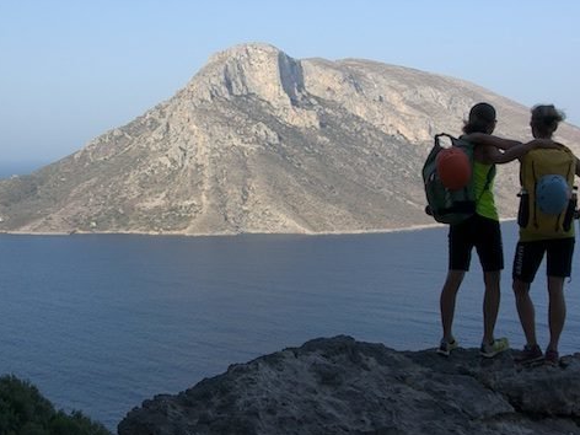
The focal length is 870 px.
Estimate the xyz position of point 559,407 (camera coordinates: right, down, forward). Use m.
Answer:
(1.60, 1.12, 5.33)

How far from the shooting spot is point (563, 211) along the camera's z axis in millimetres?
5786

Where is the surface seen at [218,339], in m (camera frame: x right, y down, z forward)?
(-4.80, 8.11, 58.32)

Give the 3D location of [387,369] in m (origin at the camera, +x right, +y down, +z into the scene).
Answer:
(0.60, 0.94, 5.50)

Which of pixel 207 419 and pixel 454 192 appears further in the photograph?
pixel 454 192

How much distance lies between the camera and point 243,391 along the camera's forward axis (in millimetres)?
4903

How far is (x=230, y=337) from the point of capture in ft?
194

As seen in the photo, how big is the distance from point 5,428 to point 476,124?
1545 cm

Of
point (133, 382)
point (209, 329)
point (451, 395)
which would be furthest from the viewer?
point (209, 329)

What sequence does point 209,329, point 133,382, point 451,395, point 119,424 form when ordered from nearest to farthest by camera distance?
1. point 119,424
2. point 451,395
3. point 133,382
4. point 209,329

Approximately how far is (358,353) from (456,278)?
3.71 ft

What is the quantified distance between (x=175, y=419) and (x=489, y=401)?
1906mm

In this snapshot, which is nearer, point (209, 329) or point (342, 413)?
point (342, 413)

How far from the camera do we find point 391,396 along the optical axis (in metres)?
5.13

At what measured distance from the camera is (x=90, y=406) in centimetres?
4206

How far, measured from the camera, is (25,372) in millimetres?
48832

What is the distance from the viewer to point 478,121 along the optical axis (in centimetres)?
630

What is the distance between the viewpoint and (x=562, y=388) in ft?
17.6

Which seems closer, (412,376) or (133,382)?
(412,376)

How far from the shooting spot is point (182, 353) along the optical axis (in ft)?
178

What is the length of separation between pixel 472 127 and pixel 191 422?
3070mm

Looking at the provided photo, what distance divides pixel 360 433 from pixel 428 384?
2.61 ft

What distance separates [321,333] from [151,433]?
54.8m
